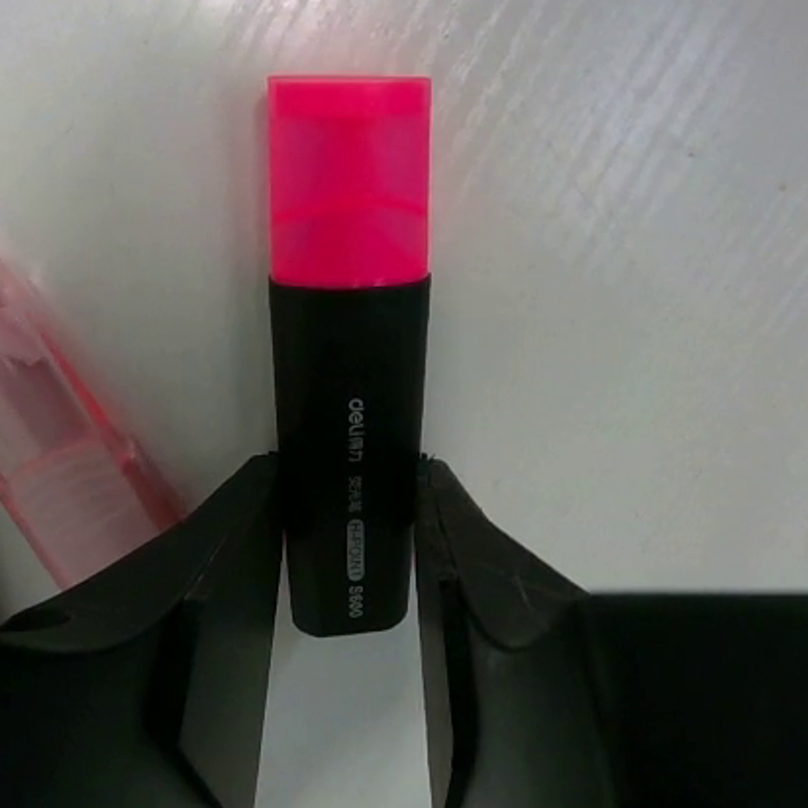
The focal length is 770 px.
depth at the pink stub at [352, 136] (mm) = 114
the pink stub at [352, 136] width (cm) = 2.5
